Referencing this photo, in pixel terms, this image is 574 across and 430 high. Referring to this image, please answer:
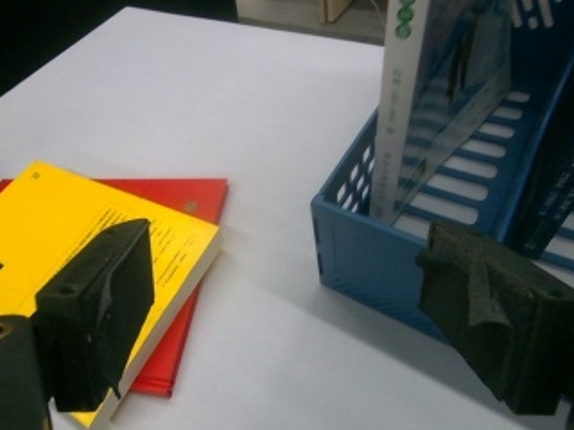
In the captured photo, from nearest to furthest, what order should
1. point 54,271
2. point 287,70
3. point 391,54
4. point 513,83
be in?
point 391,54 < point 54,271 < point 513,83 < point 287,70

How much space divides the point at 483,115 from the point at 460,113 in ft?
0.13

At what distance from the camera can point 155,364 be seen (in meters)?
0.24

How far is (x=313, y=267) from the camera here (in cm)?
27.9

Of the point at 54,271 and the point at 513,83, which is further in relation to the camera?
the point at 513,83

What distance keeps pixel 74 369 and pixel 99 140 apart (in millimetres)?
389

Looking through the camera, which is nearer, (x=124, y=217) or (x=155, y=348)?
(x=155, y=348)

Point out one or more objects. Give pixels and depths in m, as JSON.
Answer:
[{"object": "yellow book", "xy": [51, 233], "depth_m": 0.292}]

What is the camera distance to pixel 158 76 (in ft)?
1.51

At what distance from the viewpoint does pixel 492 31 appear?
0.972ft

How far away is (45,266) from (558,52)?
0.43 meters

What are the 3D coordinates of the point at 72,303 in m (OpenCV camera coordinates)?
(-0.036, 0.015, 0.062)

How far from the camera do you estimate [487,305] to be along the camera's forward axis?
78mm

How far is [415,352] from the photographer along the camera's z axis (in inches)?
9.34

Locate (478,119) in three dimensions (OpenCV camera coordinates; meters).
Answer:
(0.153, -0.077, 0.328)

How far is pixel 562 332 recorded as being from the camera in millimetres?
70

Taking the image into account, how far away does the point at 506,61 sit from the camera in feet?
1.10

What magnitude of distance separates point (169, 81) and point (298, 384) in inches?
14.45
